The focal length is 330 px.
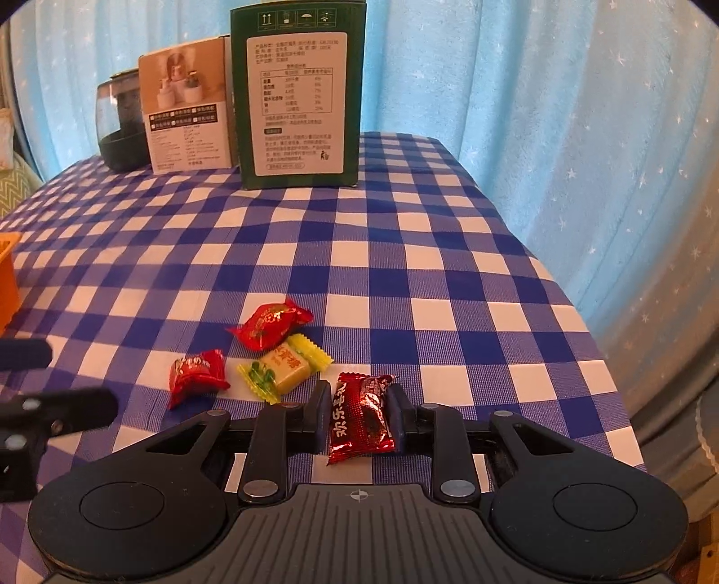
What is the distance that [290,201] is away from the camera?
0.314 metres

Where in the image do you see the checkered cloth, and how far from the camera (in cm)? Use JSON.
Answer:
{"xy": [404, 251], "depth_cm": 25.7}

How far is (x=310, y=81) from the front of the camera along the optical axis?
0.259 meters

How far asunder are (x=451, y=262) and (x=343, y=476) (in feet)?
0.586

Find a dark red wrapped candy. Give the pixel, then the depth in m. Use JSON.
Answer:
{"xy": [361, 418], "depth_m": 0.131}

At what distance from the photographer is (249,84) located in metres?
0.253

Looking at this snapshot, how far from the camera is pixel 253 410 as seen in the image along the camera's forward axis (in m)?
0.161

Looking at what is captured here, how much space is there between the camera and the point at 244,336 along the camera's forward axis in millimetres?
183

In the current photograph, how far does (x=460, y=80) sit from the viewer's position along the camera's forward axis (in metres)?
0.457

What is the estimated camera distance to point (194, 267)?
23.6 cm

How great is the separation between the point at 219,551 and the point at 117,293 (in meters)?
0.247

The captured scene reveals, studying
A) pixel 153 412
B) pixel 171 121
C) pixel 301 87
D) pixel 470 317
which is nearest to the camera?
pixel 153 412

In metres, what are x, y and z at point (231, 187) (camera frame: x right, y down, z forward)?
(-0.143, -0.138, 0.339)

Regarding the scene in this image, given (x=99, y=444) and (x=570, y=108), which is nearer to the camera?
(x=99, y=444)

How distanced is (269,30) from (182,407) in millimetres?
312

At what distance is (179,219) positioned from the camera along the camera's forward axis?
28.8 centimetres

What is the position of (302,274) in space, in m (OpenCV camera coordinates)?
(-0.040, -0.026, 0.235)

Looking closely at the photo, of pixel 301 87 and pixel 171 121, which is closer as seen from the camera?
pixel 301 87

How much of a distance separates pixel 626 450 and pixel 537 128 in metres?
0.567
